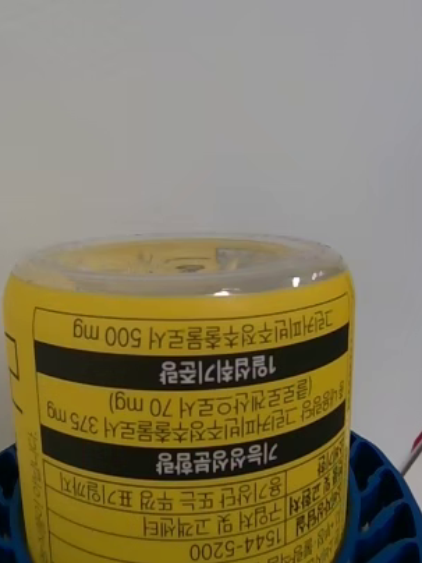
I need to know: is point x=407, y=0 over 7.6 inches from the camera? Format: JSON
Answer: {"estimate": true}
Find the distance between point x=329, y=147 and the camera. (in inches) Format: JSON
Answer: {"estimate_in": 10.5}
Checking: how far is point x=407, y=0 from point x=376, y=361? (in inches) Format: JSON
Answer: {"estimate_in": 9.8}
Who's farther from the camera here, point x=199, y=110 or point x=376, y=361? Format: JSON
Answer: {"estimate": "point x=376, y=361"}
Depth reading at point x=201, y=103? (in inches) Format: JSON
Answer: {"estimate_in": 7.6}
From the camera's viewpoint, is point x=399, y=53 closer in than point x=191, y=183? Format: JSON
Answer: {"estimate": false}
